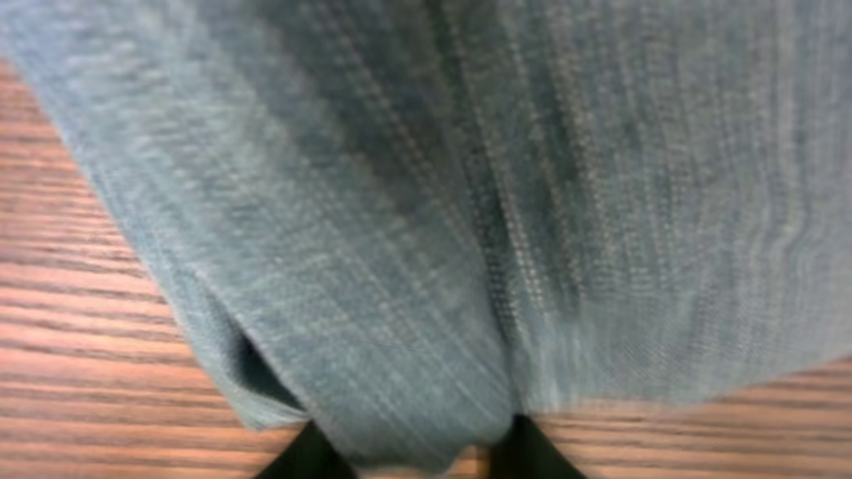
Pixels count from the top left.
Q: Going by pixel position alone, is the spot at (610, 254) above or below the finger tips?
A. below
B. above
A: B. above
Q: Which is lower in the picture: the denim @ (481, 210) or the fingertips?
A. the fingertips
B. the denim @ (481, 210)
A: A. the fingertips
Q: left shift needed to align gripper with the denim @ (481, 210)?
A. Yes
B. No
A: B. No
